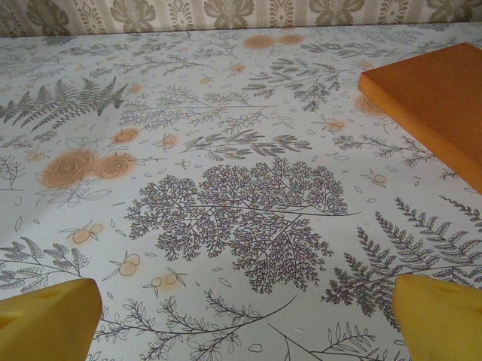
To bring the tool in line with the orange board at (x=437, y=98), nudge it right.
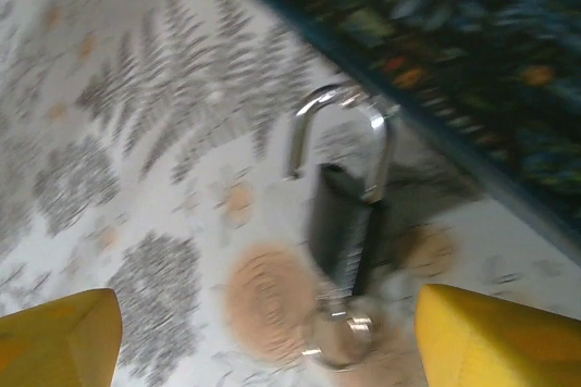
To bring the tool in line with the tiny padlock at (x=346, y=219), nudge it right.
